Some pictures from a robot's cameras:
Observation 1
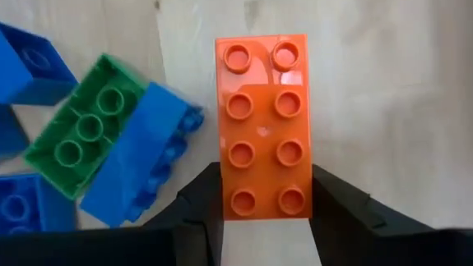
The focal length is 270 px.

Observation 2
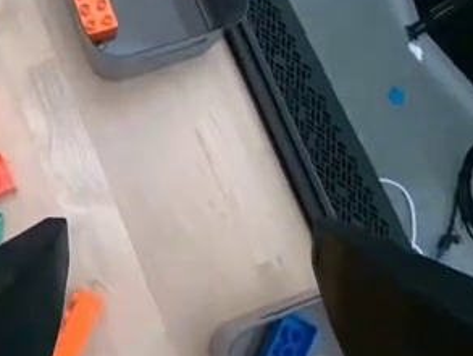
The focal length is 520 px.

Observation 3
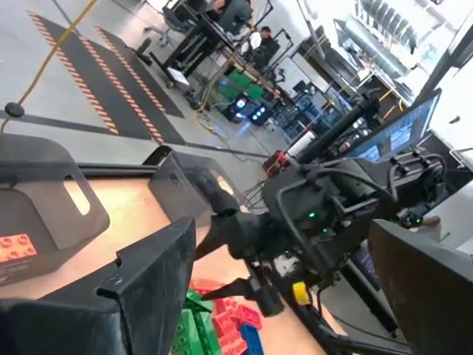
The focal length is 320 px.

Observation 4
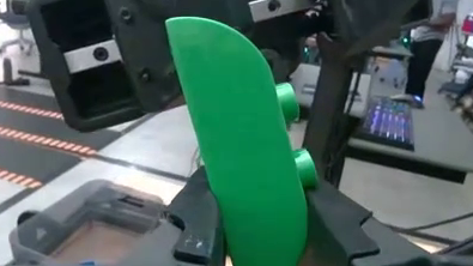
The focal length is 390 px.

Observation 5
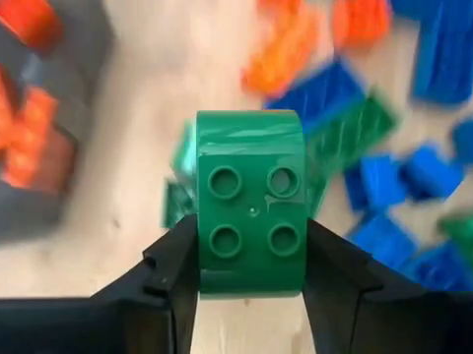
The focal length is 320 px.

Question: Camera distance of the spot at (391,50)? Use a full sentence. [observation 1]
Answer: The camera's distance to the spot at (391,50) comes out to 130 mm.

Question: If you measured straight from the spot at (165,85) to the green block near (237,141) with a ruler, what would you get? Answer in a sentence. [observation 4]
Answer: The segment joining the spot at (165,85) and the green block near (237,141) has a length of 76 mm.

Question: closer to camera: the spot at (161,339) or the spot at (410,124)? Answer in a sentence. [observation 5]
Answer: Of the spot at (161,339) and the spot at (410,124), the shallower in depth is the spot at (161,339).

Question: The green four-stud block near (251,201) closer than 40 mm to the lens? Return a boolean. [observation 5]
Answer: False

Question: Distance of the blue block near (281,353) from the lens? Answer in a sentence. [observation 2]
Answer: Looking through the camera, the blue block near (281,353) is about 439 mm away.

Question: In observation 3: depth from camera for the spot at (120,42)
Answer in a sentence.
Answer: Measured from the camera, the spot at (120,42) is 4258 mm away.

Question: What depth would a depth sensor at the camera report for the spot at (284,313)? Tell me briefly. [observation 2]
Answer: The spot at (284,313) is at a depth of 448 mm.

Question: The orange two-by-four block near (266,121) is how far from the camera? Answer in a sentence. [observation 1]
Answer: The distance from the camera to the orange two-by-four block near (266,121) is 91 mm.

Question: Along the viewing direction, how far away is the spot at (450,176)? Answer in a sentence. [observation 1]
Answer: In camera coordinates, the spot at (450,176) has a depth of 132 mm.

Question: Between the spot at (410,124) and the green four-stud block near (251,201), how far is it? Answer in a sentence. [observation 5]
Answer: distance from the green four-stud block near (251,201) to the spot at (410,124) is roughly 204 mm

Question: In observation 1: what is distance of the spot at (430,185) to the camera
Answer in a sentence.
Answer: The camera sees the spot at (430,185) at a depth of 133 mm.

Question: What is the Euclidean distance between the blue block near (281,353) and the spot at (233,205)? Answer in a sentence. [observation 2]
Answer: The 3D distance between the blue block near (281,353) and the spot at (233,205) comes to 131 mm.

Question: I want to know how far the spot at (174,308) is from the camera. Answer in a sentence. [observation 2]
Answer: The range from the camera to the spot at (174,308) is 454 mm.

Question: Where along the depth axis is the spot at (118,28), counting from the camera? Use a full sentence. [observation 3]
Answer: The camera's distance to the spot at (118,28) comes out to 4606 mm.

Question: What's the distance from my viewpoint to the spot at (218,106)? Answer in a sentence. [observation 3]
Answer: The spot at (218,106) appears at a camera distance of 5171 mm.

